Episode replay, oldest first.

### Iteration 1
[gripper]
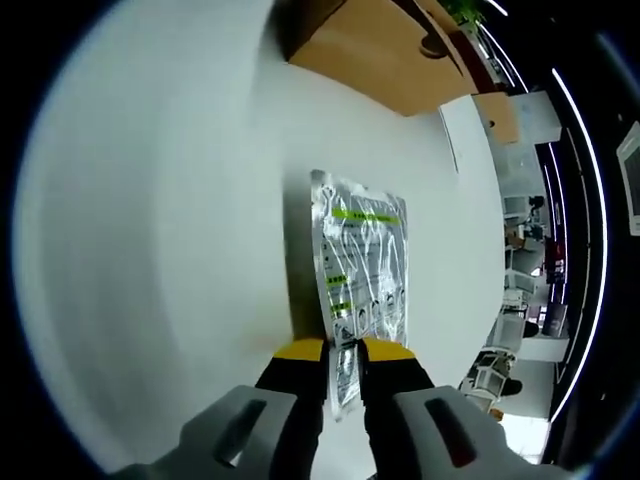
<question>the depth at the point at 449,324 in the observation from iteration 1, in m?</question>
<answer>~0.275 m.</answer>

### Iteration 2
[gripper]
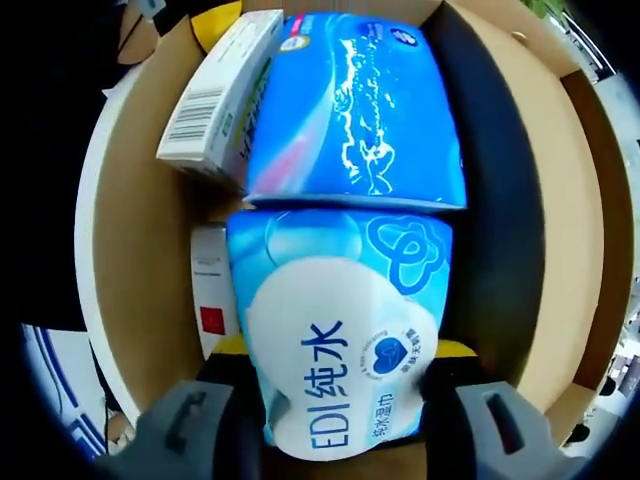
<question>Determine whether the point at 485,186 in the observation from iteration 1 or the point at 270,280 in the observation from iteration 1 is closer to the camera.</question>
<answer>The point at 270,280 in the observation from iteration 1.</answer>
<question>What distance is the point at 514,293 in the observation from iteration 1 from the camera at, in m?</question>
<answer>~1.868 m.</answer>

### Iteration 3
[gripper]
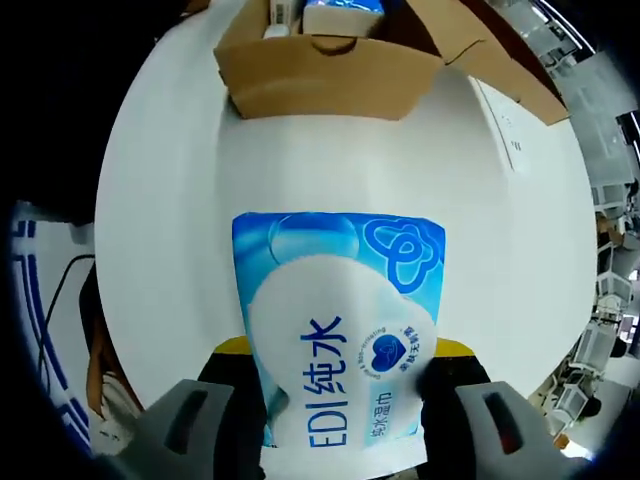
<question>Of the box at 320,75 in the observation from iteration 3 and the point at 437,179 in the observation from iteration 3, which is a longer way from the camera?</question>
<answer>The point at 437,179 in the observation from iteration 3.</answer>
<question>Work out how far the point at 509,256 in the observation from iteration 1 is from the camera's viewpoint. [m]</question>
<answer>~1.798 m.</answer>

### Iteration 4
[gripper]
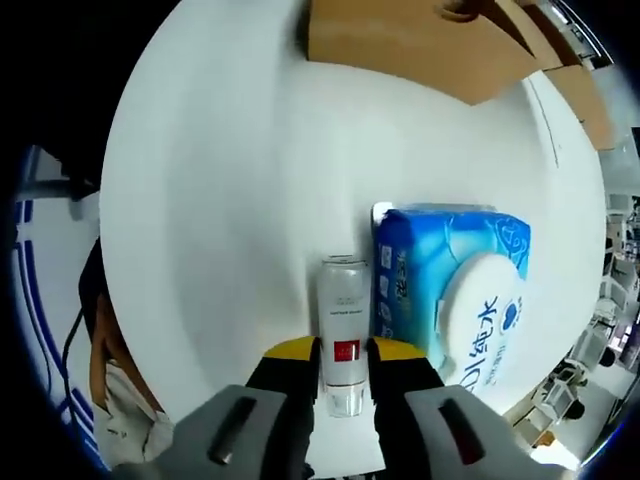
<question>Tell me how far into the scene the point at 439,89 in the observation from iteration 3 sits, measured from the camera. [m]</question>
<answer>~0.185 m.</answer>
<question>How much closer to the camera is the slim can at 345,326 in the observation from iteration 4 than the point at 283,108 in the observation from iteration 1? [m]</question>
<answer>0.031 m.</answer>
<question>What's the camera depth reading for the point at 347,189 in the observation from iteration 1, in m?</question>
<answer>~0.123 m.</answer>
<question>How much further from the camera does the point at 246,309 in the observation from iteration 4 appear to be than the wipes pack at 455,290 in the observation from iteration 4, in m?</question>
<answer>~0.057 m.</answer>
